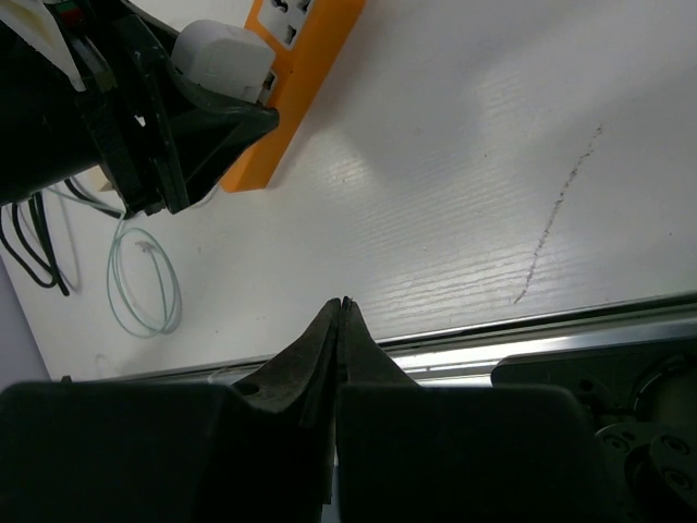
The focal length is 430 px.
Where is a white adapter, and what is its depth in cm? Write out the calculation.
Pixel: (225, 59)
Edges: (176, 42), (267, 73)
Size in the image = √((267 − 176)² + (73 − 42)²) = 96 px
True size ≈ 5.0 cm
Distance from the camera = focal length × true size / size in the image = 430 × 5.0 / 96 = 22.4 cm
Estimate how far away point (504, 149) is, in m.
0.223
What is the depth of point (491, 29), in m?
0.212
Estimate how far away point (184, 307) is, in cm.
43.5
